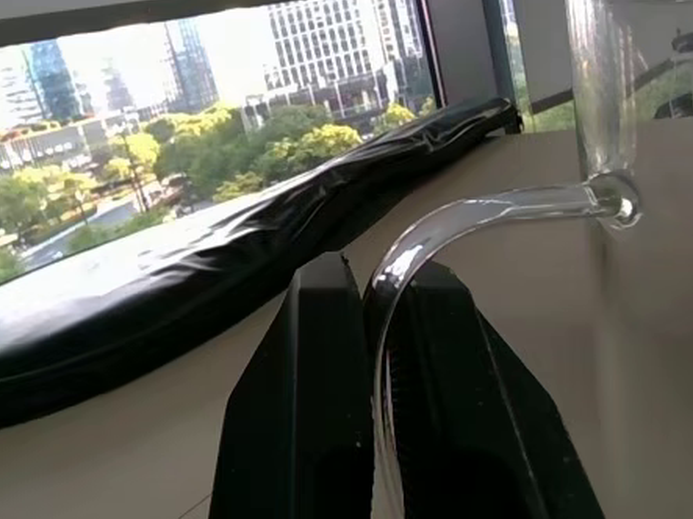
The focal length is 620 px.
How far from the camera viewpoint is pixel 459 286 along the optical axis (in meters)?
0.081

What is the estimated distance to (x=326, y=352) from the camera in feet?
0.231

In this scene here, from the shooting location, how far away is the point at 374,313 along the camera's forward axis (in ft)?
0.270

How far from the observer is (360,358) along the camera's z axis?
7.0cm

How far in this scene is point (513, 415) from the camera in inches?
2.62

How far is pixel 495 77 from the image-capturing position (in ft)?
3.161

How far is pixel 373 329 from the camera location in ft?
0.267

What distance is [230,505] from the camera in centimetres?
5.9

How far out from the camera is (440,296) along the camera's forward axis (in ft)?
0.260
